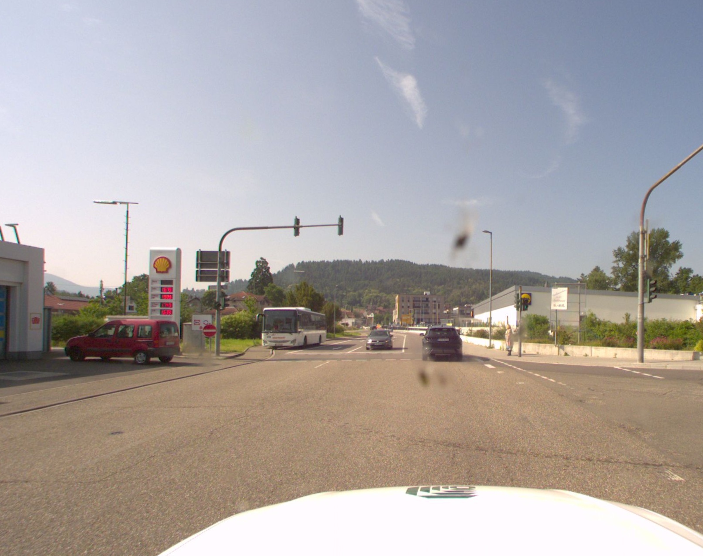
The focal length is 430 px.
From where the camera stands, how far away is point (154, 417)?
8146 millimetres

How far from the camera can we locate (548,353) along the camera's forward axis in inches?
800

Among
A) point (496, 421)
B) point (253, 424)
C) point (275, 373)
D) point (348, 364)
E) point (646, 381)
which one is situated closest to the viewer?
point (496, 421)

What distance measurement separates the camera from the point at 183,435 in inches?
259

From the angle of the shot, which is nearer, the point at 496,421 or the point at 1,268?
the point at 496,421

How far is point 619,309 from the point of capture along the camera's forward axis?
63.3 m

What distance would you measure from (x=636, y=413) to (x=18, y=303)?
21.6 metres

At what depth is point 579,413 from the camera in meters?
6.77

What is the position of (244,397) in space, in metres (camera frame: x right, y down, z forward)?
(-2.27, 2.66, 9.89)

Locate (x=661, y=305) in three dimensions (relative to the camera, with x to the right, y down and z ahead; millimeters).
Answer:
(51202, 4211, 61993)

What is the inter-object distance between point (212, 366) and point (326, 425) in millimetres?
12826

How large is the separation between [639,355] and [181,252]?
21.2 metres

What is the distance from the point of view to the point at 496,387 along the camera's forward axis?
10.3 meters

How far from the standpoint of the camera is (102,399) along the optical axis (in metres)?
10.6

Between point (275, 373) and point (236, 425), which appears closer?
point (236, 425)

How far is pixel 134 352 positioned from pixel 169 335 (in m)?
1.35

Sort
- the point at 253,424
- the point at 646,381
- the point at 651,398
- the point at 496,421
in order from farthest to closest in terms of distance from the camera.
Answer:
the point at 646,381
the point at 651,398
the point at 253,424
the point at 496,421

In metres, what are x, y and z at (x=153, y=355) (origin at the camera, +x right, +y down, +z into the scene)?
(-7.51, 3.11, 18.40)

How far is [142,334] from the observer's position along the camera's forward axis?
18.8 meters

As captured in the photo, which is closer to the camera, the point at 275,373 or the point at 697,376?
the point at 697,376

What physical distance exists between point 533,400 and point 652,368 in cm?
761

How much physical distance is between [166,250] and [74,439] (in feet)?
56.1

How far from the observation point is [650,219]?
45.8 ft
